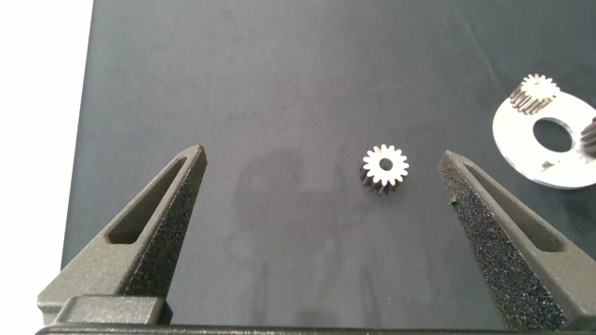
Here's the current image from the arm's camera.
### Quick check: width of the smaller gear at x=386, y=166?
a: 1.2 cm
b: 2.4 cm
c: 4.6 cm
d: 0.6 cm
c

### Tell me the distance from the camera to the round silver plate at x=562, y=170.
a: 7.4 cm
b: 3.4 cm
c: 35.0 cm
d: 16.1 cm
c

